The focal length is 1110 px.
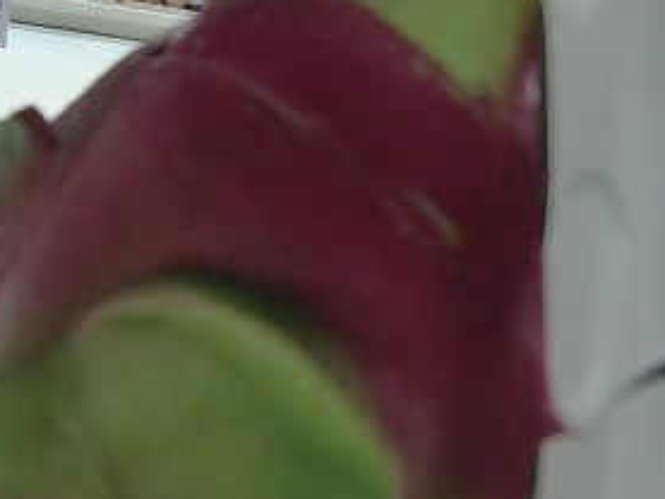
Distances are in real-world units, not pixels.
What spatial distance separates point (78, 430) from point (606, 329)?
1.79 inches

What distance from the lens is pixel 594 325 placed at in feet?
0.236

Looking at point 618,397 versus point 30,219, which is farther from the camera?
point 30,219

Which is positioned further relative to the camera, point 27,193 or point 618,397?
point 27,193

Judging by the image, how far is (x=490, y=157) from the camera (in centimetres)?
8.7

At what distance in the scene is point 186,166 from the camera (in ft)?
0.294

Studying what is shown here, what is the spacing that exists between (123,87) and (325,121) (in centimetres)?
2.1

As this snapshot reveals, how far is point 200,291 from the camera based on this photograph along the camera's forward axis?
0.288 feet

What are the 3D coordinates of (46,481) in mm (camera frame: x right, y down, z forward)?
(-24, 20, 94)

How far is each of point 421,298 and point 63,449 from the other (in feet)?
0.108

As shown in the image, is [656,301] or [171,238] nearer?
[656,301]

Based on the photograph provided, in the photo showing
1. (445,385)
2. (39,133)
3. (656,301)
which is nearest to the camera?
(656,301)

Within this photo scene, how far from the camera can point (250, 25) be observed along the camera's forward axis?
9.1cm

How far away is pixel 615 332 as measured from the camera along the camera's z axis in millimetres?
70

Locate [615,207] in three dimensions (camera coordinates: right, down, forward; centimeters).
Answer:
(1.8, -0.3, 7.0)

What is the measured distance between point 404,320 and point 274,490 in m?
0.017

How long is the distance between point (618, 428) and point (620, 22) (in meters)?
0.025

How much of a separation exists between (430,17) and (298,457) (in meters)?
0.036

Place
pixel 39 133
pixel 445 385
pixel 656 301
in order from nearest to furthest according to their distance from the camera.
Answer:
1. pixel 656 301
2. pixel 445 385
3. pixel 39 133

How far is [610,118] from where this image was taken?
2.80 inches

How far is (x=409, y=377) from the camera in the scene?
88 millimetres

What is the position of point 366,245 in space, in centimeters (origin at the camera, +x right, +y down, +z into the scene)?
(0.3, 0.0, 8.7)

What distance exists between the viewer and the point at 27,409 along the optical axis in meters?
0.095
